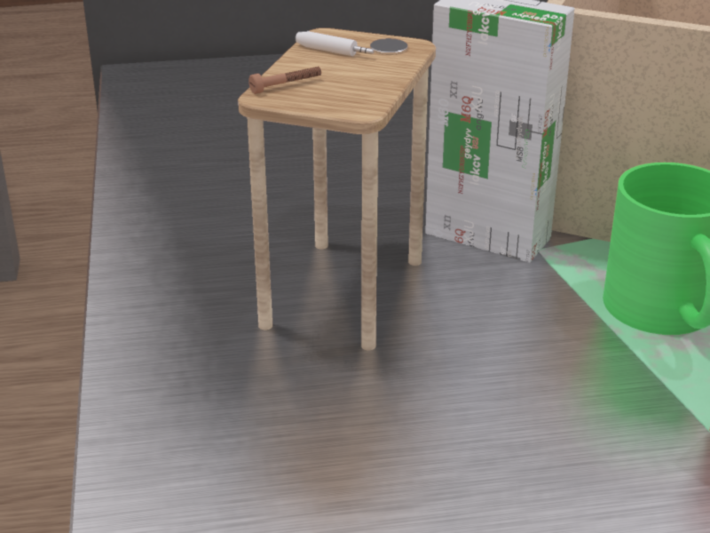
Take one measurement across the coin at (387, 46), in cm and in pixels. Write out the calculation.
Physical size: about 2.4 cm
Opposite edges: (370, 46), (407, 46)
Size in the image = 407 - 370 = 37 px
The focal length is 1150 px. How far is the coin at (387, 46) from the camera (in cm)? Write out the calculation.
Distance = focal length * physical size / size in the image = 1150 * 2.4 / 37 = 74.6 cm
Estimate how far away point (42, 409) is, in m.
2.133
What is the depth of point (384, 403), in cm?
69.4
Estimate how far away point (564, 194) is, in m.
0.850
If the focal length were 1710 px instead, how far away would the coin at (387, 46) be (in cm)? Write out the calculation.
Distance = focal length * physical size / size in the image = 1710 * 2.4 / 37 = 110.9 cm
